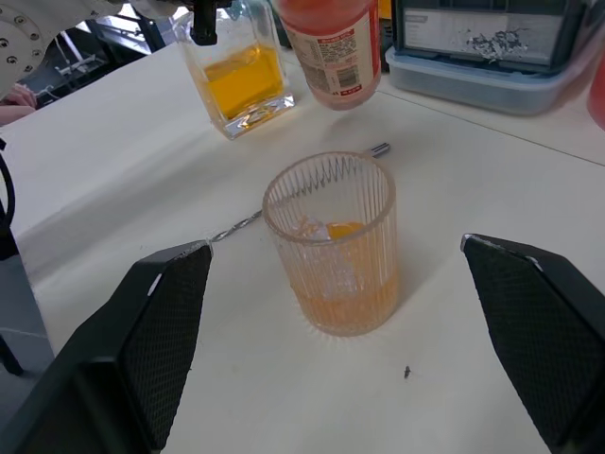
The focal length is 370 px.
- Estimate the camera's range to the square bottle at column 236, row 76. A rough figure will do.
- 37 cm
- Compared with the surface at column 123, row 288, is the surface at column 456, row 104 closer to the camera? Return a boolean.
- false
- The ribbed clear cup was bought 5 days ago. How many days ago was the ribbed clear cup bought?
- The ribbed clear cup was bought 5 days ago.
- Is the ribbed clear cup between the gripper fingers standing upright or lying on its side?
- The ribbed cup is standing upright.
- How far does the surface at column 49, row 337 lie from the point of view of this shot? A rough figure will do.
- 27 cm
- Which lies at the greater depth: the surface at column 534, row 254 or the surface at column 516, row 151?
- the surface at column 516, row 151
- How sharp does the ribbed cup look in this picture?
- Fairly sharp and clear
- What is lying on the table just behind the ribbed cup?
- A long, thin metal rod with a twisted section is lying behind the cup.
